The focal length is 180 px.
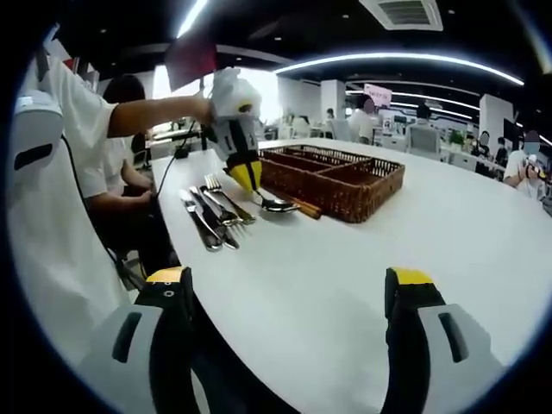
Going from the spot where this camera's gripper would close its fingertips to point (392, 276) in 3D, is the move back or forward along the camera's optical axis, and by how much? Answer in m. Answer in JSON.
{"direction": "back", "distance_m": 0.038}

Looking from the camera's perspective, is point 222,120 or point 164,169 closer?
point 222,120

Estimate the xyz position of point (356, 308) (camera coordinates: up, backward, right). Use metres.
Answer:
(-0.093, -0.117, 0.059)

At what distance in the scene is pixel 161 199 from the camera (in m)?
0.310

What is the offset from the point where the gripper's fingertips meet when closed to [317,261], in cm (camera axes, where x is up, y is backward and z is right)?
(-1.4, -4.6, 2.3)

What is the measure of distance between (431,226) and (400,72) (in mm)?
5073

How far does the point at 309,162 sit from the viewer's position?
38.7 cm

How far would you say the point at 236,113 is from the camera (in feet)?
0.854

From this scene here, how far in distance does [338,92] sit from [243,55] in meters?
2.990

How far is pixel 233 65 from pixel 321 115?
3.179 metres

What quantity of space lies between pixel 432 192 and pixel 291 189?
0.364 metres

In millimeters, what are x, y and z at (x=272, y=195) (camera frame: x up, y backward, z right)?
(-4, -337, -21)

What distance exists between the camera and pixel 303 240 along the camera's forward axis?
209 millimetres

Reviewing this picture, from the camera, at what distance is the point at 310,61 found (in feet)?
12.062

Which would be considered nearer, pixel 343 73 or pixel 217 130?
pixel 217 130

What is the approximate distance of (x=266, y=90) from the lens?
15.081 ft

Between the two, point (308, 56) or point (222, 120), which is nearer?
point (222, 120)

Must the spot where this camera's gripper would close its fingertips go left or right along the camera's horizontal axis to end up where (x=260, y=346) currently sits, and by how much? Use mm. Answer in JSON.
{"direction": "left", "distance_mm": 27}

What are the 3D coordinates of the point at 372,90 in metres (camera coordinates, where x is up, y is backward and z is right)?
(1.659, -2.362, 1.429)

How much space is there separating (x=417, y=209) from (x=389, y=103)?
120.86 inches

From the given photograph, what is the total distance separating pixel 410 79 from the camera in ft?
10.321

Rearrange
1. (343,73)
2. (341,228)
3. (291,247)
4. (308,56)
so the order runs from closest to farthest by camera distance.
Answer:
(291,247)
(341,228)
(308,56)
(343,73)

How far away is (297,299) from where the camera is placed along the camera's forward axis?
131 mm

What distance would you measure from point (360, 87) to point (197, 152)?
5.712m

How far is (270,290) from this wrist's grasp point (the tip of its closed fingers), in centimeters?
3.8

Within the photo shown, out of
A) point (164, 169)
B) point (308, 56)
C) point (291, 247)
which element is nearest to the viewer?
point (291, 247)

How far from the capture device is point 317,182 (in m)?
0.272
